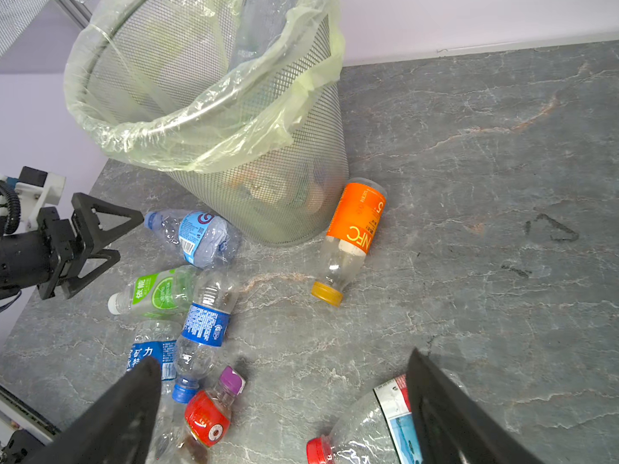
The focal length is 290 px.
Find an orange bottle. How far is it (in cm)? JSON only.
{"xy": [353, 225], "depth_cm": 36.6}
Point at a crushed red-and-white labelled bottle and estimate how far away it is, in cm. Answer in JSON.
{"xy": [208, 412], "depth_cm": 33.7}
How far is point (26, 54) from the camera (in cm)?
61.0
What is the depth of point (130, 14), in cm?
33.6
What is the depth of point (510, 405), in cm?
28.8
